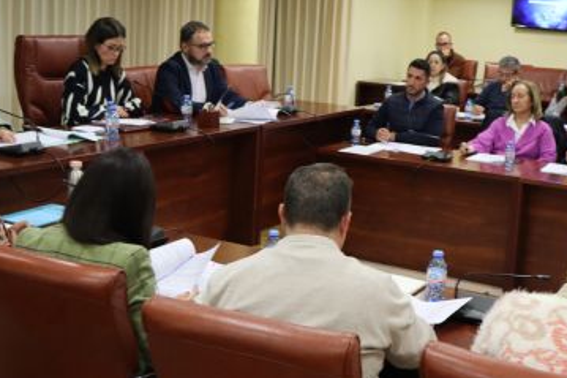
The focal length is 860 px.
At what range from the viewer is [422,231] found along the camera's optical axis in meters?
4.96

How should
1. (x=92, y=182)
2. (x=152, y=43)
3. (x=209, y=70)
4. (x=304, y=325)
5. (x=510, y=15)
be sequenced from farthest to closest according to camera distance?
(x=510, y=15)
(x=152, y=43)
(x=209, y=70)
(x=92, y=182)
(x=304, y=325)

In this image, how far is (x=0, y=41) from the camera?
20.1 ft

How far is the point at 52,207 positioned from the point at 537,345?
2.02 metres

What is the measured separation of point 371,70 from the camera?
9132 millimetres

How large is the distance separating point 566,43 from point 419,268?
5.31 metres

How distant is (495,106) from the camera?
22.1 ft

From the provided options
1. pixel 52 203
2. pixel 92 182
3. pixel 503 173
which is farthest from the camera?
pixel 503 173

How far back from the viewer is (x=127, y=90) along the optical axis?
496cm

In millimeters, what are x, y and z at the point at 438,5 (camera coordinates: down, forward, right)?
(-2175, 10115, 1838)

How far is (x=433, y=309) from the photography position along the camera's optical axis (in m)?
2.36

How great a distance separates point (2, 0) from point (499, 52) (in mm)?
5736

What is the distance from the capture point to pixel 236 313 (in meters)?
1.68

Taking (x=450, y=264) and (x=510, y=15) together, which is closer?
(x=450, y=264)

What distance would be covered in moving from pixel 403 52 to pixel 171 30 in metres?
3.18

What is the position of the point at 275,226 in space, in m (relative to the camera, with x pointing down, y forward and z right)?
(0.25, 5.70, -0.05)

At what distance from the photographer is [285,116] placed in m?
5.50

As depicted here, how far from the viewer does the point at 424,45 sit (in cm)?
1005

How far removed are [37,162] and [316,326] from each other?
2.04 m

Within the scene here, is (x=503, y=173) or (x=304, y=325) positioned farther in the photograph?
(x=503, y=173)

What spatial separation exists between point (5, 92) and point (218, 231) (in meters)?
2.12

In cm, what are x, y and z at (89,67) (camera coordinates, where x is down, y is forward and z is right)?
(-66, 470, -105)
